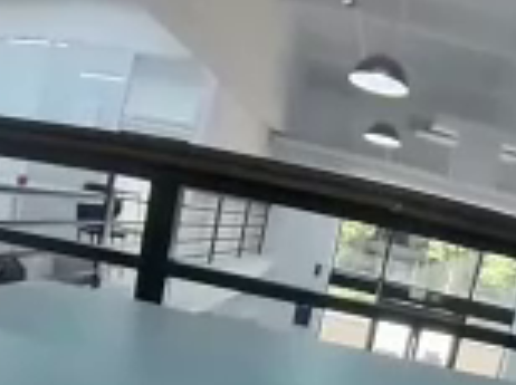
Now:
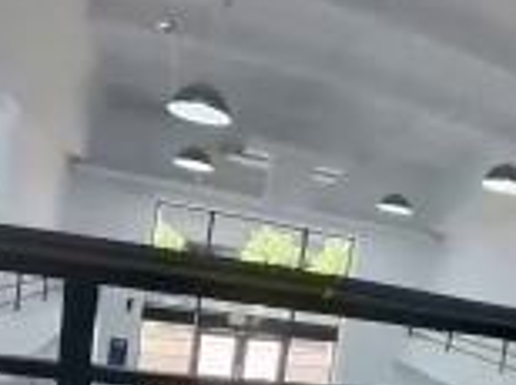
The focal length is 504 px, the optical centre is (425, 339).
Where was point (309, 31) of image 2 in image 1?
[491, 6]
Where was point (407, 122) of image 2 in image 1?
out of view
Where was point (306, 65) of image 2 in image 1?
[489, 40]
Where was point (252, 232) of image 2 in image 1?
hidden
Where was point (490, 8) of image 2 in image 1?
out of view
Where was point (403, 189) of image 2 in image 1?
out of view
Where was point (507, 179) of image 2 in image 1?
out of view
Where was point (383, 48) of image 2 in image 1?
out of view
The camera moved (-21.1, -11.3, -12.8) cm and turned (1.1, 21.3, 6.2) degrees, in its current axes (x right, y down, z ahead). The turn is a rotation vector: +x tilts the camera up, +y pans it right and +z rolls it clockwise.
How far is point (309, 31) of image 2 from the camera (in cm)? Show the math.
In image 1: (491, 6)
Lens distortion: too large to triangulate
Estimated depth ≈ 445.9 cm
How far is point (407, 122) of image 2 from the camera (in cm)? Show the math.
In image 1: out of view, so can't triangulate
Estimated depth ≈ 599.1 cm
